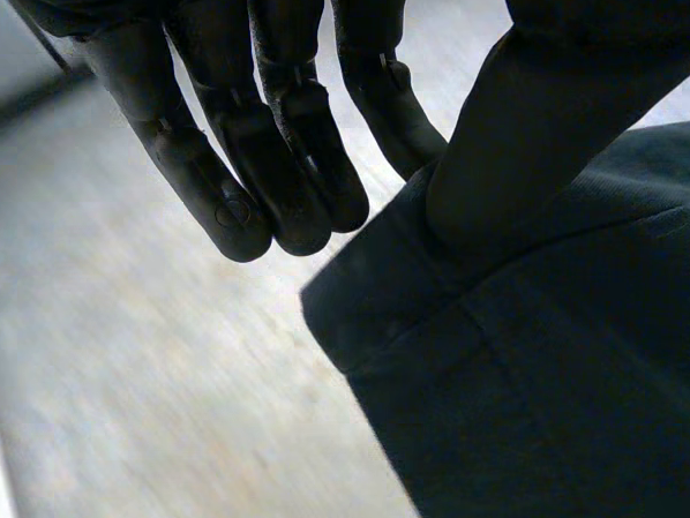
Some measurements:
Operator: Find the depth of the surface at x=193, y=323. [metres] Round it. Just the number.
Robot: 1.33
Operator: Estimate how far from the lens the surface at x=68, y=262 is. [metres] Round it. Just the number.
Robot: 1.51
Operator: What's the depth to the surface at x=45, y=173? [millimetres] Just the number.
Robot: 1733
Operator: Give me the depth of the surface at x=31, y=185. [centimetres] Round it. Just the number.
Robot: 171
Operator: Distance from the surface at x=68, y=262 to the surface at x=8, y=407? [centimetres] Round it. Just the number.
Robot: 47
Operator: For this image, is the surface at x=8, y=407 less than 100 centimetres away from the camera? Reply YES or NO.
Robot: NO
